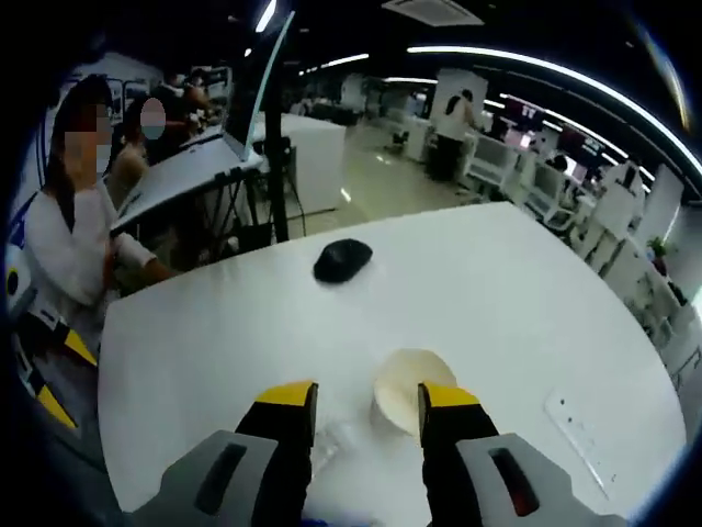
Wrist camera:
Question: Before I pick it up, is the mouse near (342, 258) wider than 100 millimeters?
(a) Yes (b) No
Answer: b

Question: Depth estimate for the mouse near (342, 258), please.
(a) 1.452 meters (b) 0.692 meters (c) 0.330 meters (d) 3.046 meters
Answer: c

